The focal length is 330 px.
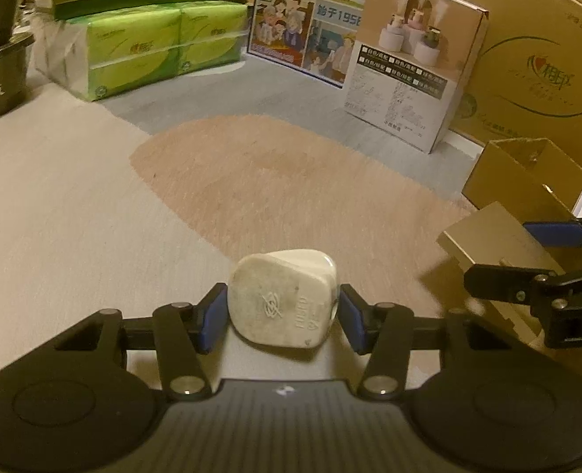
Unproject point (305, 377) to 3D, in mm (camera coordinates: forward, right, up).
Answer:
(152, 7, -70)

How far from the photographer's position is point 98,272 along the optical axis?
0.166 m

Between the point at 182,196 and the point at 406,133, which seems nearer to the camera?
the point at 182,196

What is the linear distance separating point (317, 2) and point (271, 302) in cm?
44.8

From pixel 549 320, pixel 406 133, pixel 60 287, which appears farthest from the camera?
pixel 406 133

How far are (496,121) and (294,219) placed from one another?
0.371 meters

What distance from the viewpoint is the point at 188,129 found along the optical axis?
0.289 metres

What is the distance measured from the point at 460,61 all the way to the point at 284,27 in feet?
0.961

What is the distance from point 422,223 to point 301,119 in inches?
7.00

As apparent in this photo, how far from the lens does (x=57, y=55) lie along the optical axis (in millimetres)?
286

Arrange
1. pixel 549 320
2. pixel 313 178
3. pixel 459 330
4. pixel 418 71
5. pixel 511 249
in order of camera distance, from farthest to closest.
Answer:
pixel 418 71, pixel 313 178, pixel 511 249, pixel 549 320, pixel 459 330

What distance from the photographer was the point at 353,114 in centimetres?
38.6

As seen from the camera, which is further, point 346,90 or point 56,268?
point 346,90

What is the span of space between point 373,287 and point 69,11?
0.421 metres

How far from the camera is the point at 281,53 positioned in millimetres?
472

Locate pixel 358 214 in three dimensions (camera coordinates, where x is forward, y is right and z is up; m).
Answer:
(0.248, 0.051, 0.016)

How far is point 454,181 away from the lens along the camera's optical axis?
321 mm

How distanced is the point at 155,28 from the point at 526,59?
0.482m

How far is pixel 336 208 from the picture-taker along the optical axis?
247mm

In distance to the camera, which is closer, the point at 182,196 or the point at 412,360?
the point at 412,360

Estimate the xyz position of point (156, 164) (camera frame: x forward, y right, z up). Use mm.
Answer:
(244, -107, 56)

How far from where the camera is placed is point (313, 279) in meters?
0.131

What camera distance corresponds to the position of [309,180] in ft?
0.876
